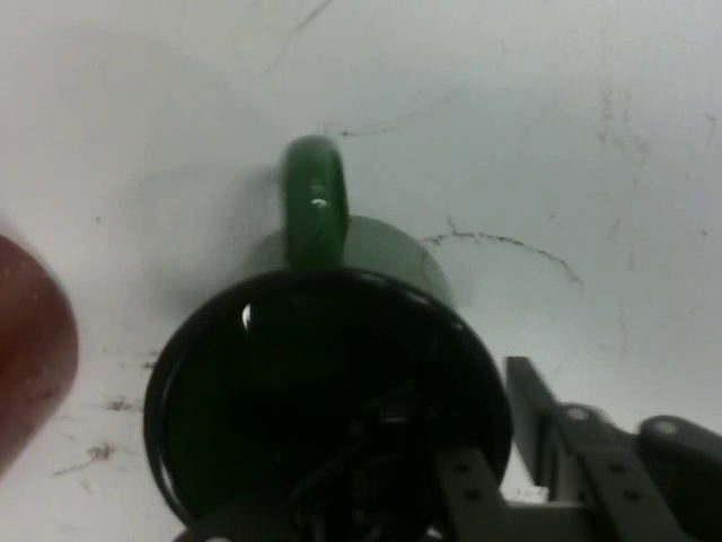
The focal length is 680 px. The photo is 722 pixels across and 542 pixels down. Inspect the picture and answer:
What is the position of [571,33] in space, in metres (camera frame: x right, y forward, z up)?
(0.065, 0.215, 0.074)

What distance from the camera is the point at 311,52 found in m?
0.219

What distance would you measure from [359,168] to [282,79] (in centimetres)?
3.8

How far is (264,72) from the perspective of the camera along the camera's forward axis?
0.221 m

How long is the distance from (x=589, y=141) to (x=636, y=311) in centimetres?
6.5

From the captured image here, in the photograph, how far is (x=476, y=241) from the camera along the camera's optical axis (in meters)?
0.239

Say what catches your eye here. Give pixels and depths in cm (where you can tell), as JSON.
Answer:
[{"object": "green mug", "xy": [320, 243]}, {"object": "red mug", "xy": [28, 350], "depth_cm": 22.4}]

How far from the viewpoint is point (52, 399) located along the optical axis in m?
0.243

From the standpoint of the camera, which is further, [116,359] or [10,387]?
[116,359]

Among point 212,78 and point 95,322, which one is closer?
point 212,78

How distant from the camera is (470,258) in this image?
0.242m

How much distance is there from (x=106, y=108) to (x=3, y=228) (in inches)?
2.31

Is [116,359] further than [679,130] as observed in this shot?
Yes

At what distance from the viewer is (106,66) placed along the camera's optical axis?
22.2cm

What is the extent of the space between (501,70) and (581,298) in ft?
0.282

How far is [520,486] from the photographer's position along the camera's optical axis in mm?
275

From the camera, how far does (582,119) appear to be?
0.224 meters

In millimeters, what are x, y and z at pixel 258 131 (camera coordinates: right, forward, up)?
(-34, 228, 46)
